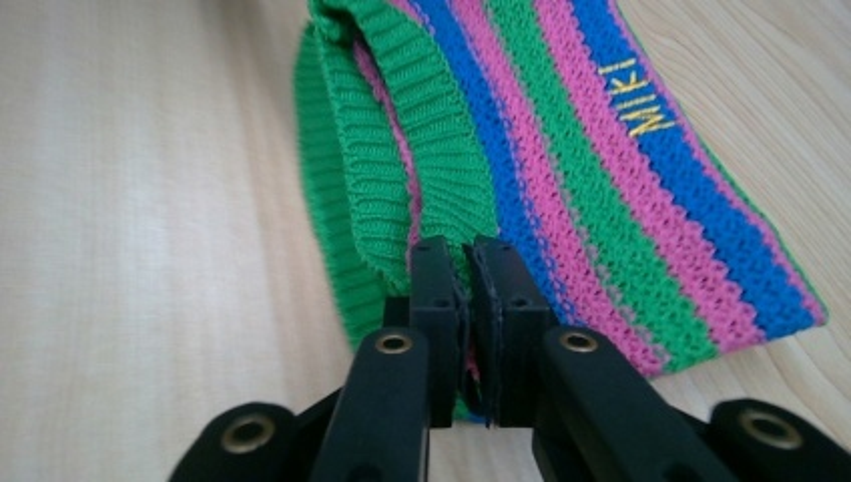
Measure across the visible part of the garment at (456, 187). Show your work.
Physical size ≈ 12.5 cm
Edge pixels: (304, 187), (737, 187)
Size in the image = 737 − 304 = 433 px
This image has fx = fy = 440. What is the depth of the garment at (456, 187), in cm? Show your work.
Depth = focal length × physical size ÷ size in the image = 440 × 12.5 ÷ 433 = 12.7 cm
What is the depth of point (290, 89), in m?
0.165
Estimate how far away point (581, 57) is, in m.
0.147
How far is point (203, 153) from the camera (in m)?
0.148
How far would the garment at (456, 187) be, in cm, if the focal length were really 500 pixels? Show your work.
Depth = focal length × physical size ÷ size in the image = 500 × 12.5 ÷ 433 = 14.4 cm
